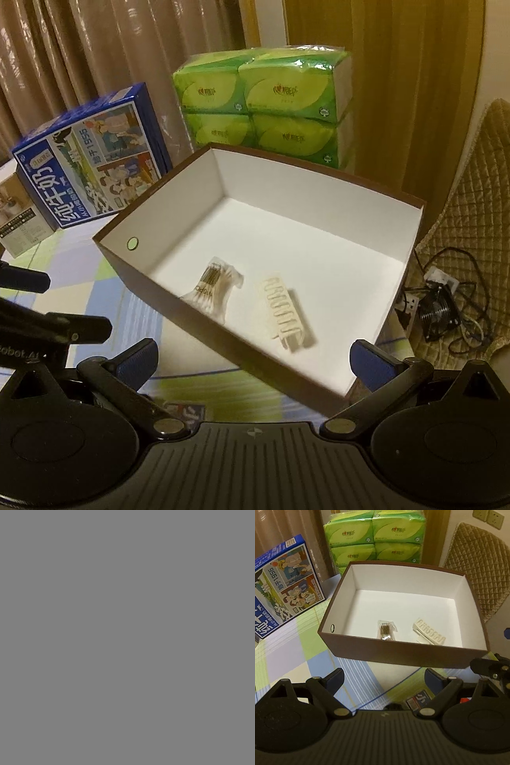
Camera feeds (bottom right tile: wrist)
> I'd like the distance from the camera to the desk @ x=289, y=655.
Maybe 36.9cm.
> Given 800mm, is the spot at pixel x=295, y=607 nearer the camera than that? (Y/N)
Y
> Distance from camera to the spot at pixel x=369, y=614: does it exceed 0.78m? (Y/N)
N
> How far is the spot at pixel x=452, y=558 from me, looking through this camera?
Looks like 69.2cm.
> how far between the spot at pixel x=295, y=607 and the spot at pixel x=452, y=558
Estimated: 83.4cm.
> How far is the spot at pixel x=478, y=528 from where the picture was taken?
The depth is 46.5cm.
